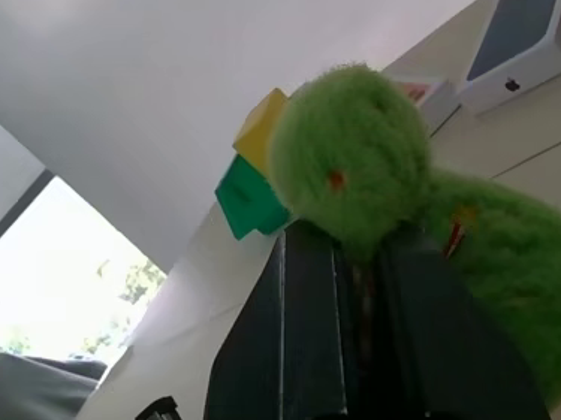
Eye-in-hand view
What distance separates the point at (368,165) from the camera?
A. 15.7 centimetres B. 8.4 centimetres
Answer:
B. 8.4 centimetres
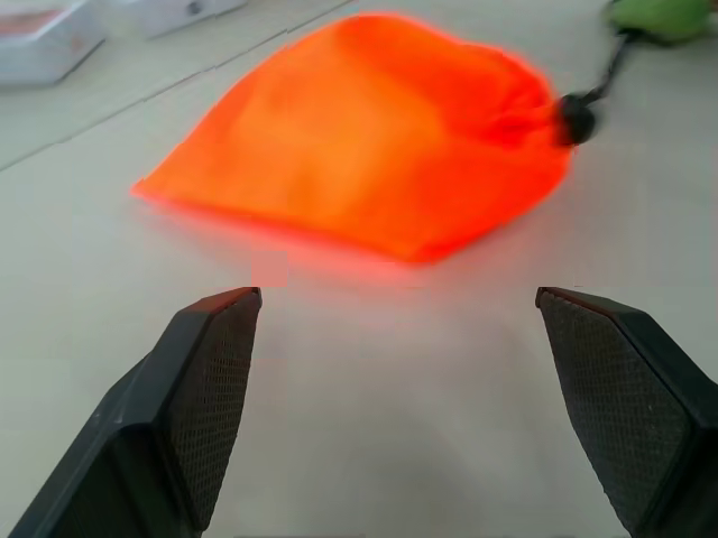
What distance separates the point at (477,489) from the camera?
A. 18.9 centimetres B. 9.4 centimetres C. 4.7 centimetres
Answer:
B. 9.4 centimetres
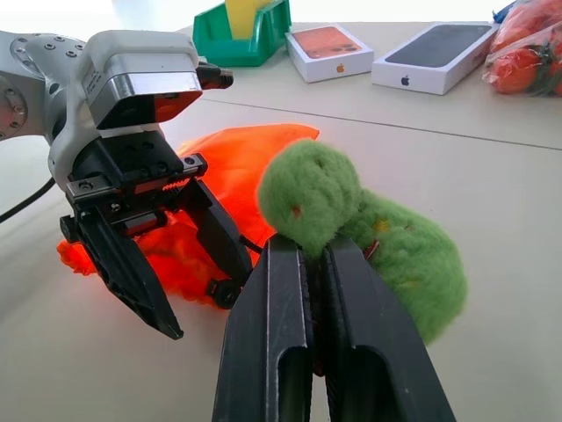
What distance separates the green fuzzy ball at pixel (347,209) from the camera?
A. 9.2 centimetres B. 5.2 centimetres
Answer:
A. 9.2 centimetres
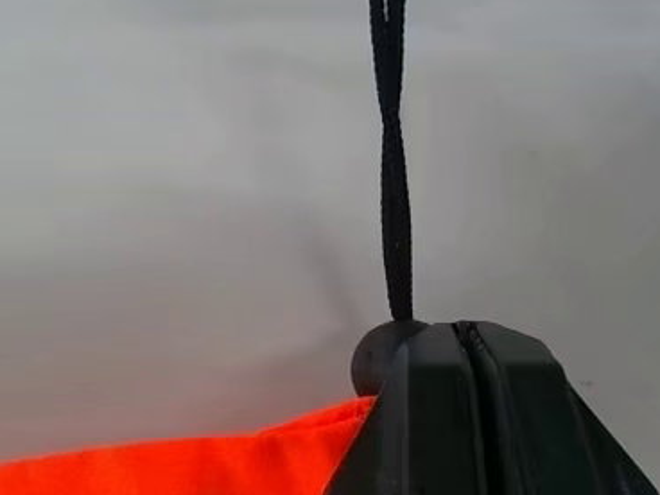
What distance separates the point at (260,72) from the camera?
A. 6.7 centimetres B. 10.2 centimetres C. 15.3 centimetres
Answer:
C. 15.3 centimetres
